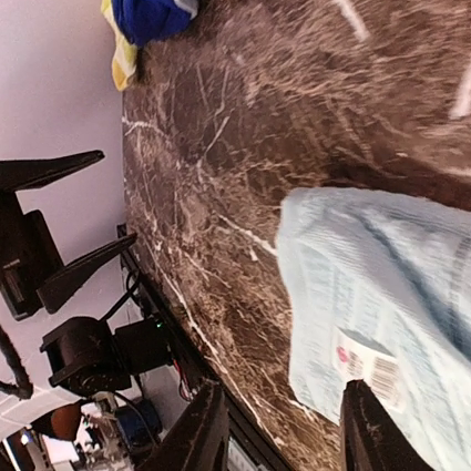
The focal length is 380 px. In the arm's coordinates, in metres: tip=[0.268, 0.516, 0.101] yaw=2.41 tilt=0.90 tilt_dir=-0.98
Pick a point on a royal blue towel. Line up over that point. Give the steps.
Royal blue towel: at (145, 11)
Where the gripper would land: (441, 297)
Offset right in the picture ≈ -0.236 m
Offset up in the picture ≈ 0.160 m
Picture right, in the arm's axes = (cos(yaw), sin(yaw)) = (cos(2.41), sin(2.41)) = (-0.744, 0.668)
Picture up, in the arm's axes = (-sin(yaw), cos(yaw)) = (-0.668, -0.744)
Move = offset right × picture right + offset up × picture up = -0.236 × (-0.744, 0.668) + 0.160 × (-0.668, -0.744) = (0.069, -0.277) m
Goal = tip + move = (0.268, 0.516) + (0.069, -0.277) = (0.337, 0.239) m
Length of the move = √(0.069² + (-0.277)²) = 0.285 m
Lined up to begin with (within 0.02 m)? 0.285 ≥ 0.02, so no
